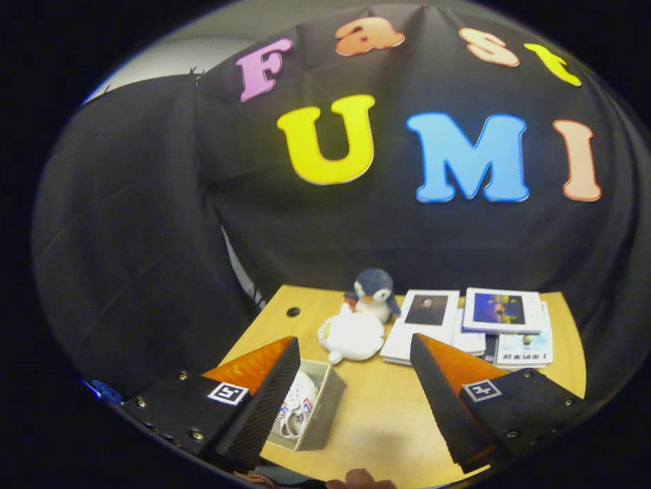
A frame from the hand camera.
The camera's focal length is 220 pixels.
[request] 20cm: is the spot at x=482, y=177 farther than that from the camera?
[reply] yes
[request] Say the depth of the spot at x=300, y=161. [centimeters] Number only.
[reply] 75.2
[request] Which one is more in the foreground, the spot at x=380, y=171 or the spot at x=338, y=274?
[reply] spot at x=380, y=171
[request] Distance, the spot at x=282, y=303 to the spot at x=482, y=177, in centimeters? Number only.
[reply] 89.5
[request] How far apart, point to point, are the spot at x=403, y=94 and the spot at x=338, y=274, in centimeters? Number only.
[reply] 79.2
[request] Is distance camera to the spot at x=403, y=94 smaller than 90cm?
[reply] yes
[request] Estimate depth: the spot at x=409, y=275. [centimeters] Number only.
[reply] 75.4
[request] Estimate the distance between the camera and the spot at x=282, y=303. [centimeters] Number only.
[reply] 88.5
